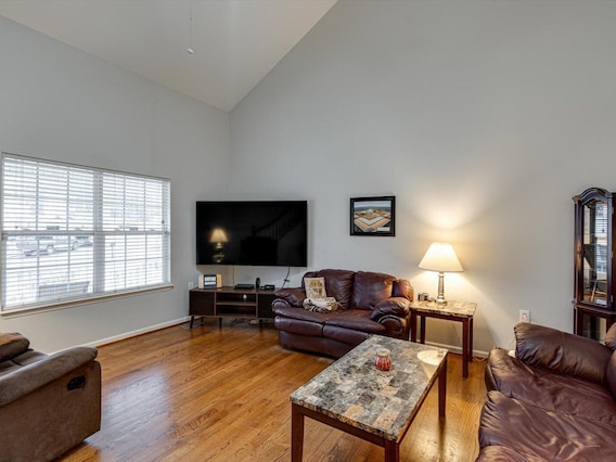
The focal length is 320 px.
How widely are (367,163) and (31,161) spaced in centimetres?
374

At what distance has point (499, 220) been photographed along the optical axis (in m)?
3.45

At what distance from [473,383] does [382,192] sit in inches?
92.0

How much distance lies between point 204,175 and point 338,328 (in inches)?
127

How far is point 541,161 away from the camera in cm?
323

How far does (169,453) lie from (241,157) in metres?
4.27

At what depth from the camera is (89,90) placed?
3698 millimetres

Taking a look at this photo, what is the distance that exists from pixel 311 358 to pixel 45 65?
13.7 feet

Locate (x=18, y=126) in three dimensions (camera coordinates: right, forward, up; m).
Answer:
(-2.85, 3.18, 1.04)

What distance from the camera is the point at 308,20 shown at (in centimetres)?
448

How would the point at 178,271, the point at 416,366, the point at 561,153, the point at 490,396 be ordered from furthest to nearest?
the point at 178,271, the point at 561,153, the point at 416,366, the point at 490,396

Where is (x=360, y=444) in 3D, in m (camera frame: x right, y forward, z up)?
(0.35, 2.08, -1.40)

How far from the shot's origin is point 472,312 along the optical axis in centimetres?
314

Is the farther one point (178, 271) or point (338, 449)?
point (178, 271)

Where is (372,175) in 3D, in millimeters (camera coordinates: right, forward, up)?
(860, 4213, 742)

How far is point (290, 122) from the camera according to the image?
488cm

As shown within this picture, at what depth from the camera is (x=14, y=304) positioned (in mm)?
3189

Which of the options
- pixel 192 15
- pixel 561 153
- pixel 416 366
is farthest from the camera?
pixel 192 15

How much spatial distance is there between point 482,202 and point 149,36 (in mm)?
4294

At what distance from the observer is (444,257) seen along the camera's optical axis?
11.2 feet

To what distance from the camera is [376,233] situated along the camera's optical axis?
417 centimetres

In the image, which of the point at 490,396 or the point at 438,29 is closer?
the point at 490,396

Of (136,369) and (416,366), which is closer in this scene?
(416,366)
